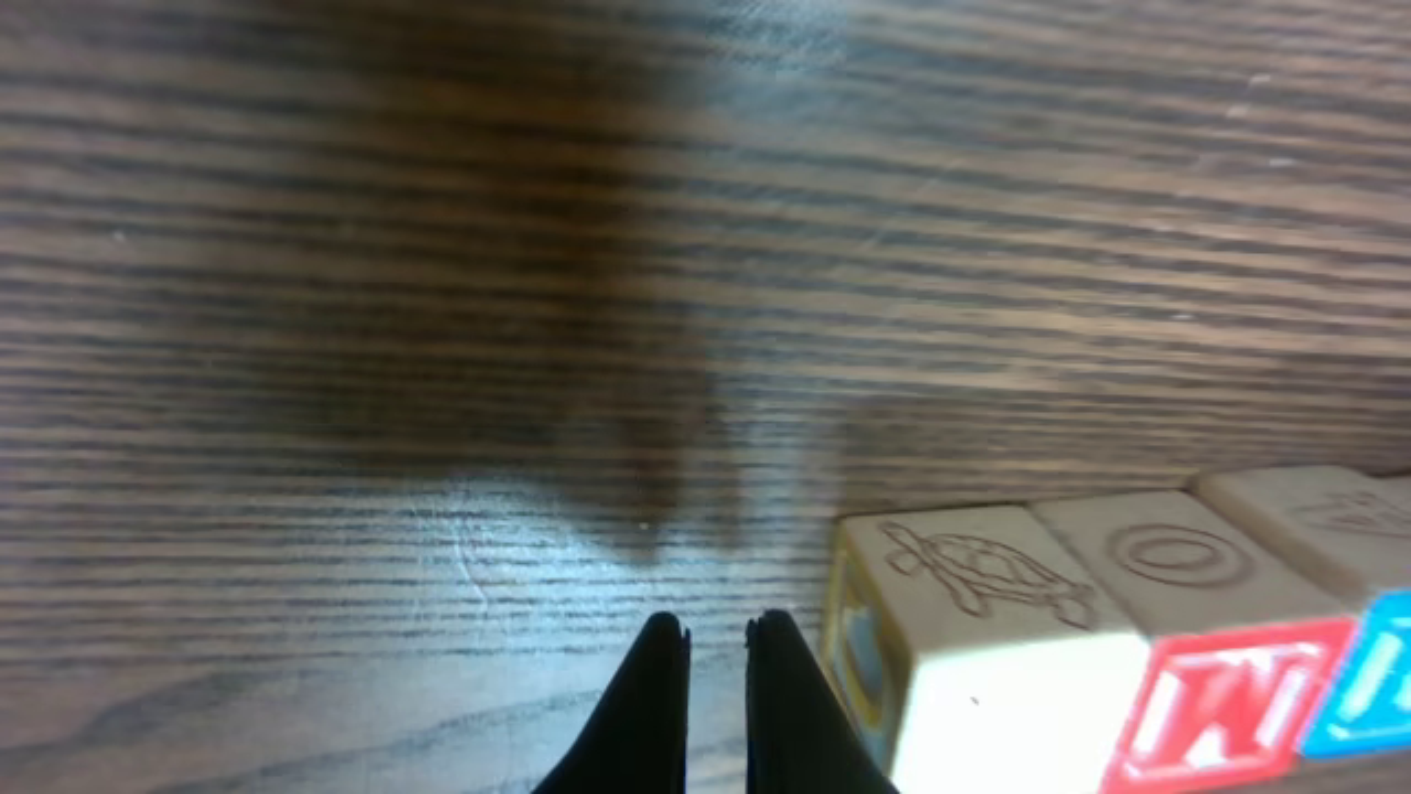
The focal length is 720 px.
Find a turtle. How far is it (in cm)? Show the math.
Pixel: (982, 570)
Edges: (887, 560), (1091, 598)
Size in pixels = √((1091 − 887)² + (598 − 560)²) = 208 px
True size ≈ 2.6 cm
Depth = focal length × true size / size in pixels = 720 × 2.6 / 208 = 9.0 cm
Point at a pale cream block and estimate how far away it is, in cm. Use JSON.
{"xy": [1326, 514], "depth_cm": 10.6}
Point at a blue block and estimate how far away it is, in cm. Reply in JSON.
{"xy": [1363, 717], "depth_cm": 9.9}
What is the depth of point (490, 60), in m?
0.075
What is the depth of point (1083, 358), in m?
0.103
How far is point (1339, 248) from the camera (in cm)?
10.2
